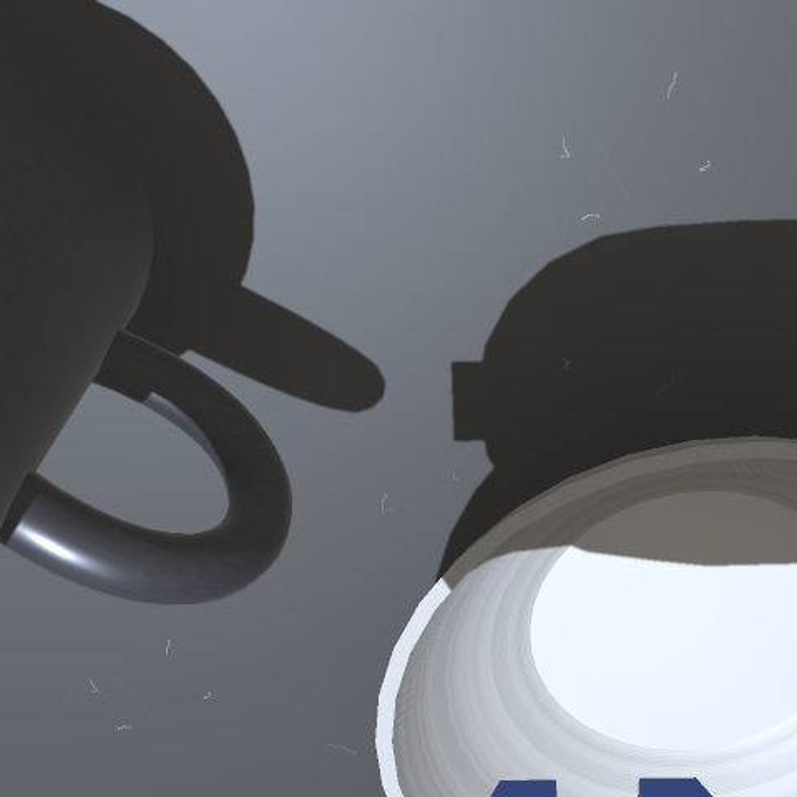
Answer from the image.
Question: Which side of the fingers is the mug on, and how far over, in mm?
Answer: Left: 71 mm

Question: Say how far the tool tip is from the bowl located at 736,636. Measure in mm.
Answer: 116 mm

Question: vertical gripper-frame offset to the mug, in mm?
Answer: Up: 43 mm

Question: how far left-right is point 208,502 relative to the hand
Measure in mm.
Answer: Left: 68 mm

